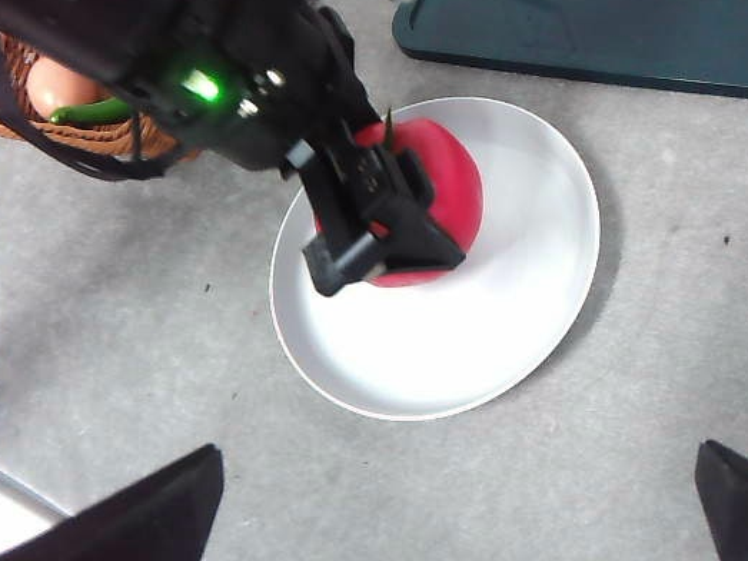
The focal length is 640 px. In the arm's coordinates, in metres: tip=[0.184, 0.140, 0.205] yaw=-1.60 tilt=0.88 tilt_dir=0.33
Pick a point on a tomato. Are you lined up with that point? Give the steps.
Tomato: pixel (445, 182)
Spot straight below the gripper: (623, 546)
Gap right in the image ≈ -0.055 m
Gap up in the image ≈ 0.155 m
Image right, in the arm's axes = (cos(yaw), sin(yaw)) = (cos(-1.60), sin(-1.60)) = (-0.029, -1.000)
Image up, in the arm's axes = (-sin(yaw), cos(yaw)) = (1.000, -0.029)
Move = gap right · image right + gap up · image up = -0.055 · (-0.029, -1.000) + 0.155 · (1.000, -0.029) = (0.157, 0.051) m
New position = tip + move = (0.184, 0.140) + (0.157, 0.051) = (0.341, 0.191) m
Length of the move = √(0.157² + 0.051²) = 0.165 m
Lined up (within 0.02 m)? 0.165 ≥ 0.02, so no
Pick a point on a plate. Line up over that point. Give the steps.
Plate: pixel (462, 339)
Spot straight below the gripper: (623, 546)
Gap right in the image ≈ -0.069 m
Gap up in the image ≈ 0.100 m
Image right, in the arm's axes = (cos(yaw), sin(yaw)) = (cos(-1.60), sin(-1.60)) = (-0.029, -1.000)
Image up, in the arm's axes = (-sin(yaw), cos(yaw)) = (1.000, -0.029)
Move = gap right · image right + gap up · image up = -0.069 · (-0.029, -1.000) + 0.100 · (1.000, -0.029) = (0.102, 0.066) m
New position = tip + move = (0.184, 0.140) + (0.102, 0.066) = (0.286, 0.206) m
Length of the move = √(0.102² + 0.066²) = 0.121 m
Lined up before the move (within 0.02 m)? 0.121 ≥ 0.02, so no
